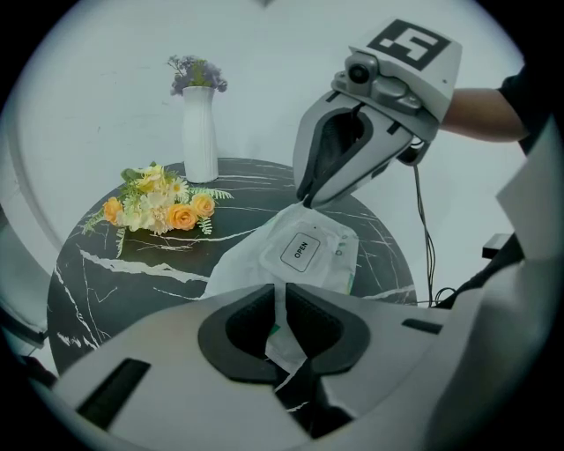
The distance between the lens and pixel (302, 254) is 12.8 cm.
Of the two, pixel (328, 232) and pixel (215, 275), the farther is pixel (328, 232).
The range from the camera to pixel (218, 232) is 19.8 cm.
Relative to the camera, pixel (259, 168) sits at a depth of 47.8 cm.
